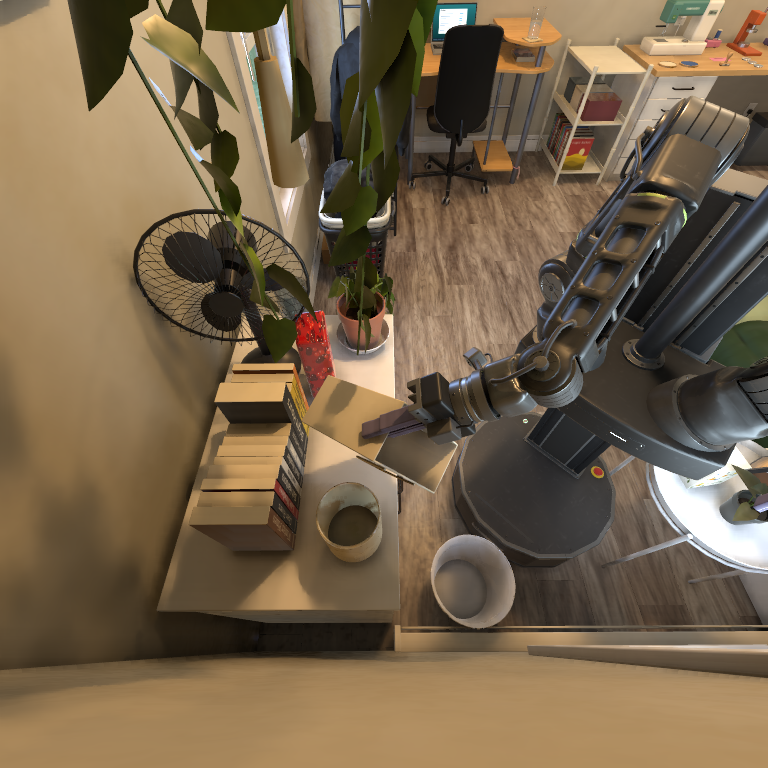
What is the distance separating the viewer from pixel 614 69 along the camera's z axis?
2.570 meters

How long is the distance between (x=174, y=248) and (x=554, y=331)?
25.62 inches

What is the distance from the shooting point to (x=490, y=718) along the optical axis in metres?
0.159

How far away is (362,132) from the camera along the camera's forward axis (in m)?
0.287

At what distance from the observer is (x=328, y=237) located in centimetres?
201.0

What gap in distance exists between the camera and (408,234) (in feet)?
9.098

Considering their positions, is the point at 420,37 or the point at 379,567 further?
the point at 379,567

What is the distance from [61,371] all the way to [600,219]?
852 mm

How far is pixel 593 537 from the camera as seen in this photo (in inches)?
51.19

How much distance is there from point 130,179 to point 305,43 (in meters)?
1.898

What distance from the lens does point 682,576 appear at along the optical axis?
144.9 centimetres

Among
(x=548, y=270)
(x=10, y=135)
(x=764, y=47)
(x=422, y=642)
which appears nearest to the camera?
(x=10, y=135)

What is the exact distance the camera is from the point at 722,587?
142.6 centimetres

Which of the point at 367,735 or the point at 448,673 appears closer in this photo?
the point at 367,735

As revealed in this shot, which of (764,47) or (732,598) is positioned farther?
(764,47)

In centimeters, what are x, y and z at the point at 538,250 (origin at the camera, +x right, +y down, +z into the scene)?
(110.6, -95.6, 264.4)

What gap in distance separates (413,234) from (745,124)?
98.67 inches

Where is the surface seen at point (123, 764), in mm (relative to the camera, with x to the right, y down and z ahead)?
(-71, 104, 101)

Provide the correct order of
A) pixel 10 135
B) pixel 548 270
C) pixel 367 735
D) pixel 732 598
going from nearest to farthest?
pixel 367 735 < pixel 10 135 < pixel 548 270 < pixel 732 598

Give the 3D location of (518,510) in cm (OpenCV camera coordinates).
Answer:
(49.4, 46.5, 135.6)

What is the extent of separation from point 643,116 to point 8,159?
147.93 inches

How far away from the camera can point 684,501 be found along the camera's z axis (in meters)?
1.121

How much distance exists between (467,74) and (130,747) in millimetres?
3165
